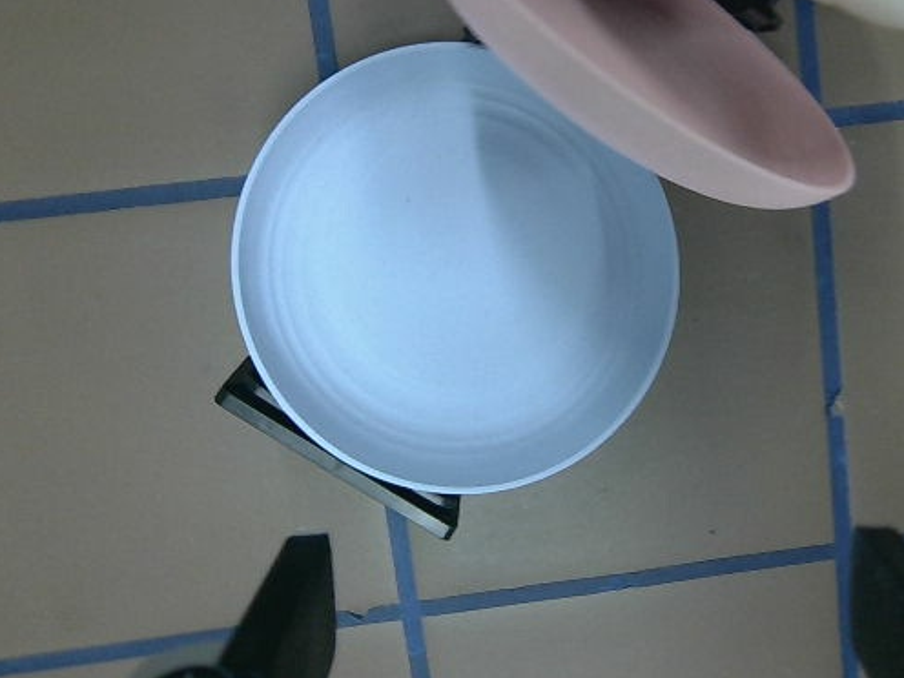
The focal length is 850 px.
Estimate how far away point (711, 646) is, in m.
0.477
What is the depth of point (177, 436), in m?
0.436
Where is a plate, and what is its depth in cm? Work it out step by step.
Location: (454, 272)
Edges: (266, 144), (627, 415)
Size in pixels = sqrt((627 - 266)**2 + (415 - 144)**2) = 451 px
True size ~ 19.9 cm
Depth = focal length * true size / size in pixels = 850 * 19.9 / 451 = 37.5 cm
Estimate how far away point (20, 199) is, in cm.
41.4
